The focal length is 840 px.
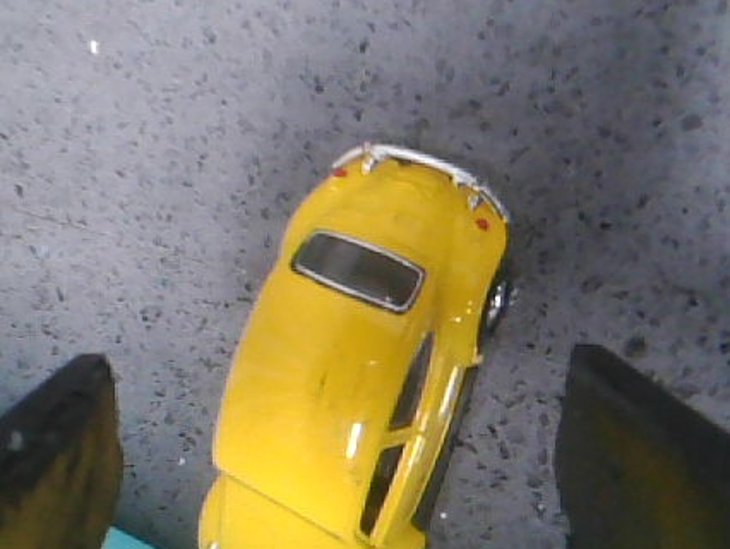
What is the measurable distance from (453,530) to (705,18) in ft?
0.391

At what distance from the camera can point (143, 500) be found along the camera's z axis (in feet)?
0.751

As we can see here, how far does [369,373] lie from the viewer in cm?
15.8

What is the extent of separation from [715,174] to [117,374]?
0.511 ft

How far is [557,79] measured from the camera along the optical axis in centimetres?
17.5

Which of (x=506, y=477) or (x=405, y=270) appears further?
(x=506, y=477)

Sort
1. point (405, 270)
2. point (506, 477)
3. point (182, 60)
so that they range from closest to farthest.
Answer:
point (405, 270), point (506, 477), point (182, 60)

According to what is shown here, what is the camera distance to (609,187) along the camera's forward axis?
17.3cm

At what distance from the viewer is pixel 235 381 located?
0.168 meters

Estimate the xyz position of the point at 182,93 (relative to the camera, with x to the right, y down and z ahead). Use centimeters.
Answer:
(-4.7, -4.7, 21.4)

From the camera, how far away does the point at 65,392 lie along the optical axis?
98mm

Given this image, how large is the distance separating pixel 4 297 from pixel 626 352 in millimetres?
173

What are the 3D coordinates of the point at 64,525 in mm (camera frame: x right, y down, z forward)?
(-34, 28, 98)

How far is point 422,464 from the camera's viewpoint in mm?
176

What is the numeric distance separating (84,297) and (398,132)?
0.102m

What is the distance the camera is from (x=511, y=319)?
0.184 metres

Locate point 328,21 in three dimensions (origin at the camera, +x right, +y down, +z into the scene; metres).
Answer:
(-0.009, -0.060, 0.195)

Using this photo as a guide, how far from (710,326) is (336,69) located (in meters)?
0.097

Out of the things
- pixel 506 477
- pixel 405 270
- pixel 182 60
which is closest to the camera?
pixel 405 270

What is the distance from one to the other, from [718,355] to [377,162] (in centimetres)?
7.7

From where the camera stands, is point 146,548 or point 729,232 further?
point 146,548

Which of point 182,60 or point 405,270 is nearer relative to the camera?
point 405,270

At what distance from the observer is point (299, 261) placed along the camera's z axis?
166 millimetres
